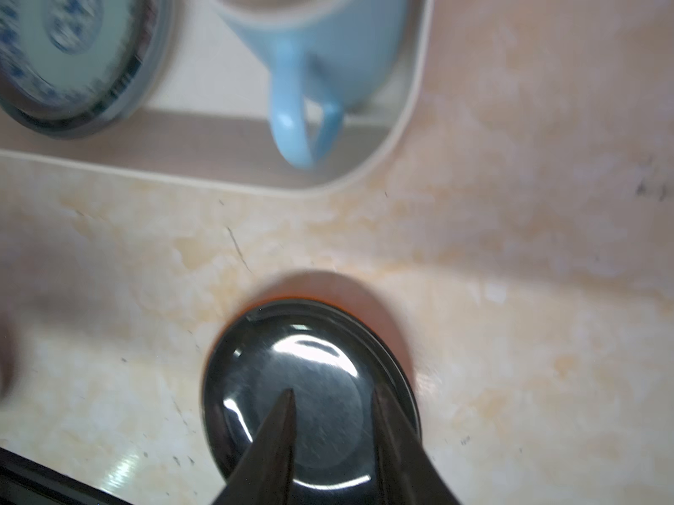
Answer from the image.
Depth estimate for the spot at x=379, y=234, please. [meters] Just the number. 0.192
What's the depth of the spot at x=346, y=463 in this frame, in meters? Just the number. 0.200
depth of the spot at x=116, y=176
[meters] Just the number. 0.232
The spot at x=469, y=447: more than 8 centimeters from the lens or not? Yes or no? Yes
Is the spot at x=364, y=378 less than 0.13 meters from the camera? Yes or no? No
